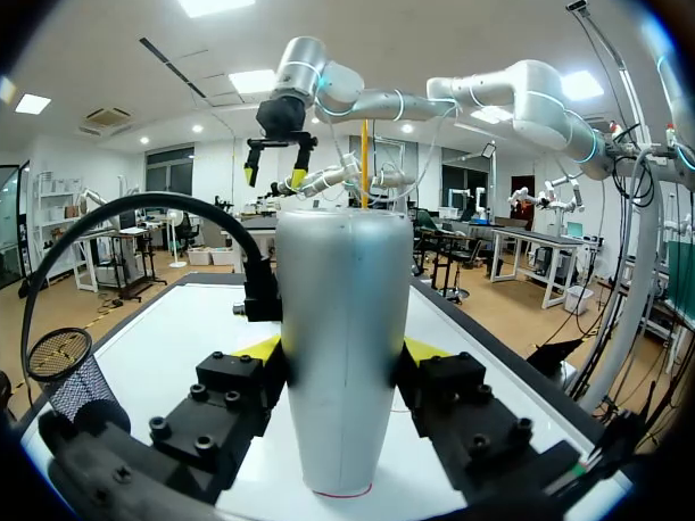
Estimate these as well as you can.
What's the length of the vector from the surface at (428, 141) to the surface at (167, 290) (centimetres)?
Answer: That's roughly 586.3 cm.
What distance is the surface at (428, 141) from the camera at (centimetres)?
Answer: Its depth is about 498.4 cm.
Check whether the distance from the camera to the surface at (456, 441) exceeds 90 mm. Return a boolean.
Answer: False
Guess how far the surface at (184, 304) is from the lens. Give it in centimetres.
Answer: Close to 40.3 cm.
